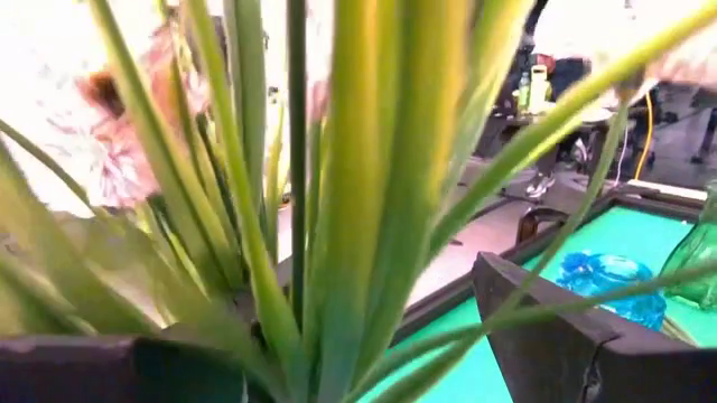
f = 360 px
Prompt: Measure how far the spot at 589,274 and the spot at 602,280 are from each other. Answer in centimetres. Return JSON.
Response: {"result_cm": 0.9}

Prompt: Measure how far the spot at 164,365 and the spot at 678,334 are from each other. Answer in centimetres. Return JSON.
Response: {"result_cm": 43.7}

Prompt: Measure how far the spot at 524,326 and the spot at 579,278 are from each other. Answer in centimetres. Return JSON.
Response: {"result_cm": 19.8}

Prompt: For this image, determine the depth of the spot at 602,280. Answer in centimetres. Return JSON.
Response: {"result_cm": 22.8}

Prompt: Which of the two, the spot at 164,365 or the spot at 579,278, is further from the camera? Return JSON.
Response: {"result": "spot at 579,278"}

